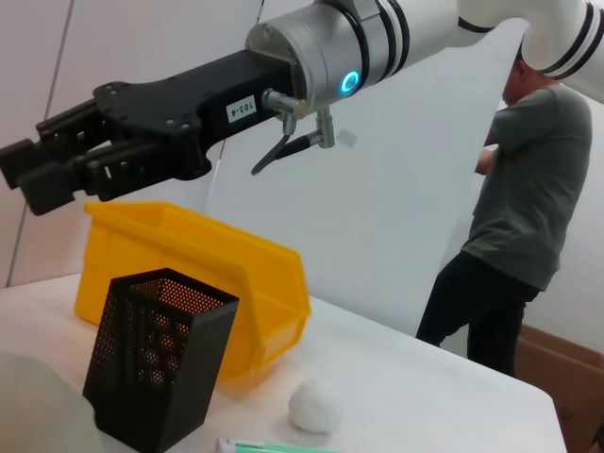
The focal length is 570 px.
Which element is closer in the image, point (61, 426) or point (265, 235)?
point (61, 426)

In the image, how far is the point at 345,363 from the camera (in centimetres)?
69.1

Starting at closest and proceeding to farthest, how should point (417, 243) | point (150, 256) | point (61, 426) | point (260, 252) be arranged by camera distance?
1. point (61, 426)
2. point (150, 256)
3. point (260, 252)
4. point (417, 243)

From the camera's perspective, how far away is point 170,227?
2.231 feet

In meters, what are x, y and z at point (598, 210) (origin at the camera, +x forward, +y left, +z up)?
(2.501, -1.305, 0.079)

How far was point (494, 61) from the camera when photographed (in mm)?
859

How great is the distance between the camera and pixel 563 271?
2.55 meters

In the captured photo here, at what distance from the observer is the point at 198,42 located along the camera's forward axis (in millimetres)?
795

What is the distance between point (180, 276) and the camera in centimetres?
46.9

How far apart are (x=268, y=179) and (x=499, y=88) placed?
1.257 ft

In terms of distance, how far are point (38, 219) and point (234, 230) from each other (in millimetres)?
209

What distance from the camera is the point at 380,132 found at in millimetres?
904

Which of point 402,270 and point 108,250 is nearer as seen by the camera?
point 108,250

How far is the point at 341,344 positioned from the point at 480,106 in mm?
419

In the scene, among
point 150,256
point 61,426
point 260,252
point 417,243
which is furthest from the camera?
point 417,243

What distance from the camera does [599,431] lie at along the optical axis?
2369mm

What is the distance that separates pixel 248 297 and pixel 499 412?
368 mm

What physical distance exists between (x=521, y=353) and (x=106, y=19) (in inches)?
89.34

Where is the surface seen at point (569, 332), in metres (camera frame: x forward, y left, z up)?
(2.581, -1.217, -0.461)

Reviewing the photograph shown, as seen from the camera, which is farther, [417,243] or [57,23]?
[417,243]

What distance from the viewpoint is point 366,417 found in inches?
22.42

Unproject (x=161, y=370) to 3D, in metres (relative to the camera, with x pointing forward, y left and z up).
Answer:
(0.402, 0.093, -0.098)

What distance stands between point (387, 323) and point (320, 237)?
175mm
